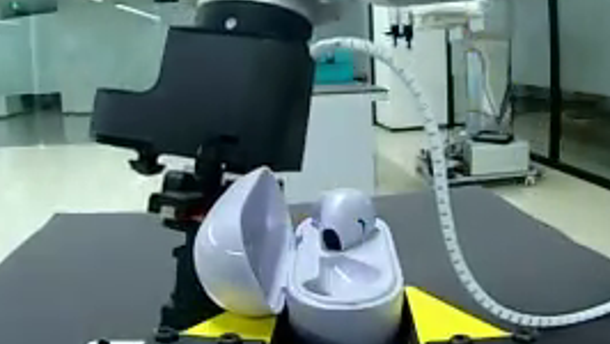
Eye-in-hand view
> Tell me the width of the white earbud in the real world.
1.4 cm.
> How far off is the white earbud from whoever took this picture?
11.1 cm.
